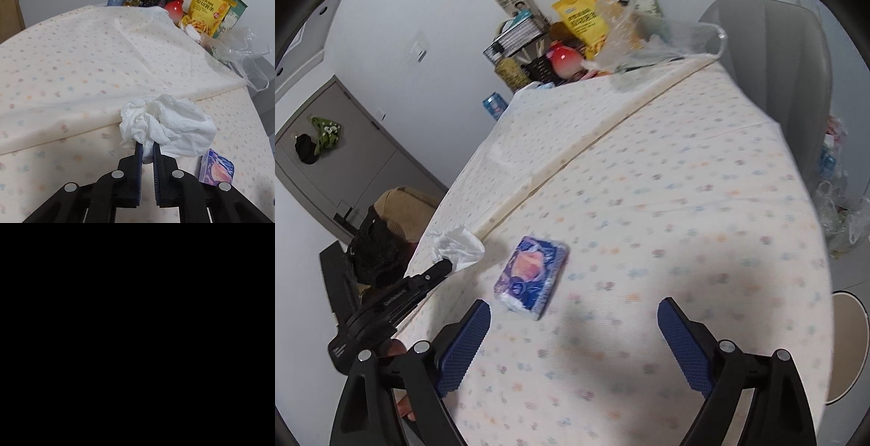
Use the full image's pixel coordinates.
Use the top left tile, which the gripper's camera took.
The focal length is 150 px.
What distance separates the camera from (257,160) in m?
0.23

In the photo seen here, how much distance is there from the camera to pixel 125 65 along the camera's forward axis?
25.9 centimetres

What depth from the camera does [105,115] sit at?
16.1 cm

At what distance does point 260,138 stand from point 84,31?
0.50 m

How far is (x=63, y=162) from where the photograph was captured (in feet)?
0.42

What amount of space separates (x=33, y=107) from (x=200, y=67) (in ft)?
1.33

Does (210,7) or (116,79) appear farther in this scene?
(210,7)

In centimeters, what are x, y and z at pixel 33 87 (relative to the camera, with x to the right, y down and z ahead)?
(-13.5, -2.9, 16.2)

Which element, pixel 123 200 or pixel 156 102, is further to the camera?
pixel 156 102

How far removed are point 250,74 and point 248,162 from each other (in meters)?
0.42

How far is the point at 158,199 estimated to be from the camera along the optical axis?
0.07 metres

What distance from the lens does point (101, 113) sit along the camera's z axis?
0.16m

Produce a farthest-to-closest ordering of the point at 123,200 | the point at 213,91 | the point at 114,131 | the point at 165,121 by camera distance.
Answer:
the point at 213,91 → the point at 114,131 → the point at 165,121 → the point at 123,200

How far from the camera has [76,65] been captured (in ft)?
0.71

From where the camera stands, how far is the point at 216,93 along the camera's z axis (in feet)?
1.06

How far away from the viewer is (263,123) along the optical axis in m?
0.55

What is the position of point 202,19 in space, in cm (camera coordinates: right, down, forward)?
(31.0, -44.5, 58.9)

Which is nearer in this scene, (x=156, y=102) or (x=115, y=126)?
(x=156, y=102)

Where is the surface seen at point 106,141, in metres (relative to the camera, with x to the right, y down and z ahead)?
(-0.033, 0.033, 0.161)

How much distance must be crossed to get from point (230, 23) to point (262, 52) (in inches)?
21.99

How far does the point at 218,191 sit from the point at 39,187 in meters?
0.14

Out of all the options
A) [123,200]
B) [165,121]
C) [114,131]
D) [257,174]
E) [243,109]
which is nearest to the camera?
[123,200]

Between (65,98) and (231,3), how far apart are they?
781 millimetres
